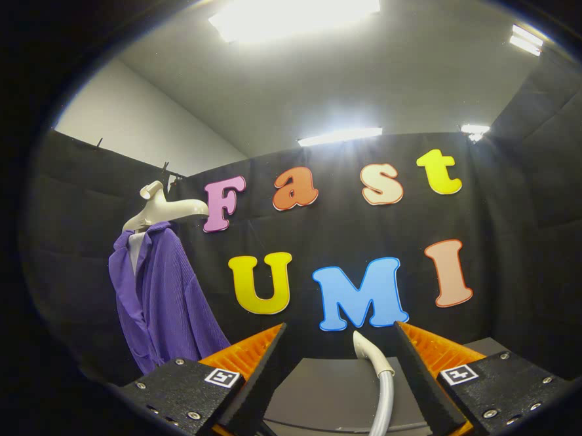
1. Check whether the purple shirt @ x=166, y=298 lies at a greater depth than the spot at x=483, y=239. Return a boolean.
False
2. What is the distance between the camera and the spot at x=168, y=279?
0.368 metres
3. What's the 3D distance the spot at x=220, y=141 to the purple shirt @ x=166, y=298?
3.073 metres
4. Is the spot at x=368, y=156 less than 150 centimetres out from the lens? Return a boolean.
True
